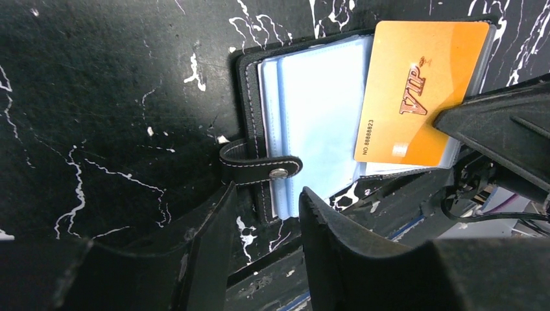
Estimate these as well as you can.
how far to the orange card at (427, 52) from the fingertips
11.4cm.
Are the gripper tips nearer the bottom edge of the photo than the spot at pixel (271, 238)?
No.
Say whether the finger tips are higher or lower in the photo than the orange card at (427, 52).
Lower.
